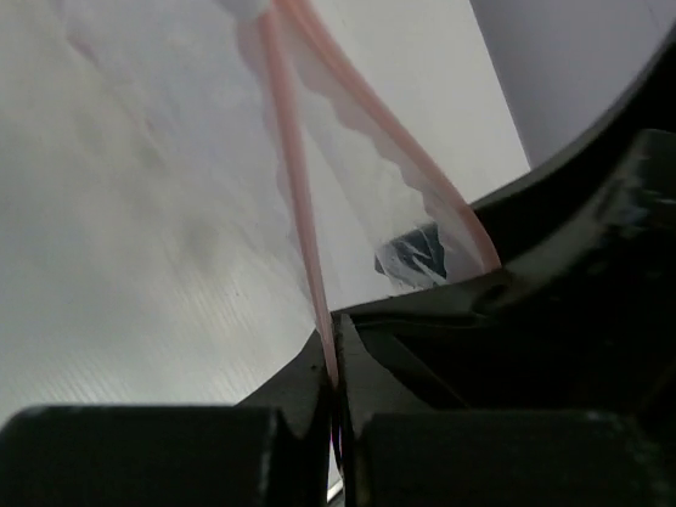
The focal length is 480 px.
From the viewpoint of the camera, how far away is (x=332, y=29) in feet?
1.497

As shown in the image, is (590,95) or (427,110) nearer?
(427,110)

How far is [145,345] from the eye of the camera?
1.096 ft

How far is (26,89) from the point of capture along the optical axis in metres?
0.308

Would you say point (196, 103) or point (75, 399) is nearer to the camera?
point (75, 399)

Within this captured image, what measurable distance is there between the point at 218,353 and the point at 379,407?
0.306 m

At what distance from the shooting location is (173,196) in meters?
0.355

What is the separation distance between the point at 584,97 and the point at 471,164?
0.641ft

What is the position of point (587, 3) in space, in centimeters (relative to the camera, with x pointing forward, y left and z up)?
(56.4, -29.7, 29.8)

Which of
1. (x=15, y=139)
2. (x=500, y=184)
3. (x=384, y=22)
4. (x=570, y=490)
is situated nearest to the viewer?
(x=570, y=490)

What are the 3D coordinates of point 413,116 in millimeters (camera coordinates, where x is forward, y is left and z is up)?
(510, -81, 148)

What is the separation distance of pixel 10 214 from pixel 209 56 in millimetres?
185

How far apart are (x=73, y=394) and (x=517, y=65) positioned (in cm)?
64.1

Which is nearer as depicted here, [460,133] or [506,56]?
[460,133]

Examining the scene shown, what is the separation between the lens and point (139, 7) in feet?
1.150

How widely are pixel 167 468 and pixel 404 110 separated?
0.506m

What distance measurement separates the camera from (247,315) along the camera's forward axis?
1.249ft

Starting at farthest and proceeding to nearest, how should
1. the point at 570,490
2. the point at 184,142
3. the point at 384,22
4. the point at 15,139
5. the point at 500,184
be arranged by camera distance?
the point at 500,184 → the point at 384,22 → the point at 184,142 → the point at 15,139 → the point at 570,490

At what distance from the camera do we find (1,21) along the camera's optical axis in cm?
30.5

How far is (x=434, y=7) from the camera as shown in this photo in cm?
55.0

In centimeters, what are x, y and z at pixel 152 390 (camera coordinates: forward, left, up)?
(33.4, 13.2, -9.7)

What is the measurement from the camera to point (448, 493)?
31 mm

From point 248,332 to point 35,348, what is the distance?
0.478 ft
